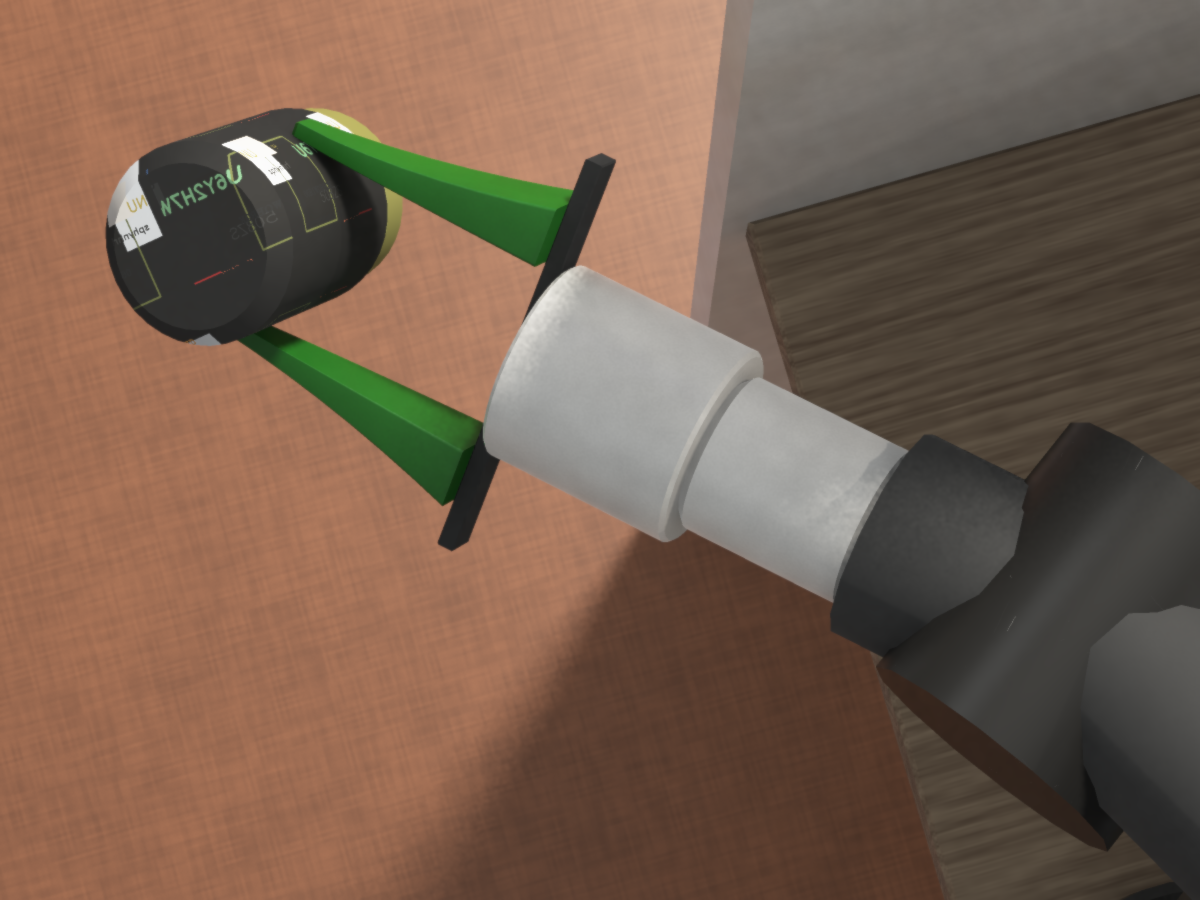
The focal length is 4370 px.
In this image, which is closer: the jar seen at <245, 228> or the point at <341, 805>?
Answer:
The jar seen at <245, 228>
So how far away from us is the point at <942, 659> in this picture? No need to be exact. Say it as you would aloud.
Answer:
One hundred twenty-eight centimetres
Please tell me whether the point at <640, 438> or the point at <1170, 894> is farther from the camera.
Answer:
The point at <1170, 894>
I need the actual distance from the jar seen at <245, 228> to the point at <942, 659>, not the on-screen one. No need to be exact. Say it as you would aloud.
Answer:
Twenty-five centimetres
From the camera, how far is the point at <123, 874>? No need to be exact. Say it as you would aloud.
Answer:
Two hundred thirty-seven centimetres
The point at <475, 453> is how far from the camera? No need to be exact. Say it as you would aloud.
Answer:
One hundred thirty-six centimetres
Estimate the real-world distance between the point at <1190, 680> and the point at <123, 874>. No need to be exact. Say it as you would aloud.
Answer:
One hundred twenty-one centimetres
